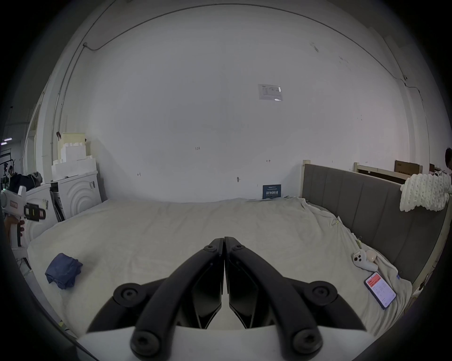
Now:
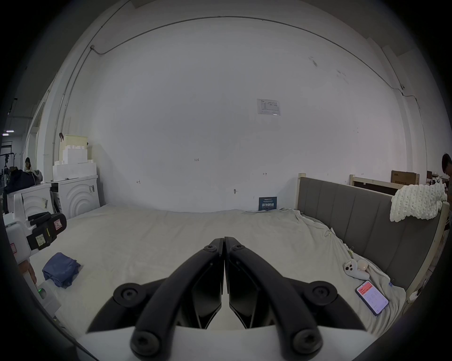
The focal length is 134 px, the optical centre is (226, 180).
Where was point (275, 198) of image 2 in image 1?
[279, 186]
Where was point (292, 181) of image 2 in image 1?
[297, 168]
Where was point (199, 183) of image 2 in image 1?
[201, 172]
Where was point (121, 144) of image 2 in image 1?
[119, 137]
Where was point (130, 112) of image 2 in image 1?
[126, 105]
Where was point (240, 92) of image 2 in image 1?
[240, 78]
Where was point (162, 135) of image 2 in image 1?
[161, 125]
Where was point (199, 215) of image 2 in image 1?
[201, 205]
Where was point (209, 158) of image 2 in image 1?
[210, 146]
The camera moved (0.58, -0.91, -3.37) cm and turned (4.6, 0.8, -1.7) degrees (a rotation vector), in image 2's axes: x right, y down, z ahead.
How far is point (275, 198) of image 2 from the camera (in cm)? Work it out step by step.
Same point in image 1: (279, 186)
Lens distortion: small
With the camera's turn undone = (279, 186) rotated by (-4.6, -0.8, 1.7) degrees = (277, 198)
Disparity in x = 277 - 275 = 2 px, too small to triangulate
Estimated depth ≈ 121.7 cm
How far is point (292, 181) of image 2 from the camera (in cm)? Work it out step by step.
Same point in image 1: (297, 168)
Lens distortion: too large to triangulate
Estimated depth ≈ 119.9 cm
